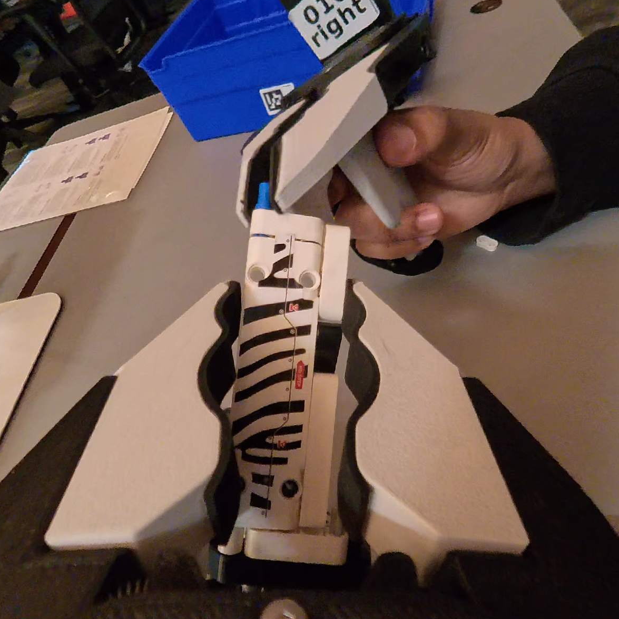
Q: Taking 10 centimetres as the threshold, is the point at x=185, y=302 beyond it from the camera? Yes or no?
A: Yes.
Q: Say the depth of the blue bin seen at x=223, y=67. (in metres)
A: 0.460 metres.
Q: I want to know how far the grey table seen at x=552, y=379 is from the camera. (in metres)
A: 0.239 metres.
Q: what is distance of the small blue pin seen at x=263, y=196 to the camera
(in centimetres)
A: 13.9 centimetres.
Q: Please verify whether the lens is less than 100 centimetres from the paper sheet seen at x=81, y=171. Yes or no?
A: Yes.
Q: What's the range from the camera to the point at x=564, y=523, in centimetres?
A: 6.6 centimetres.
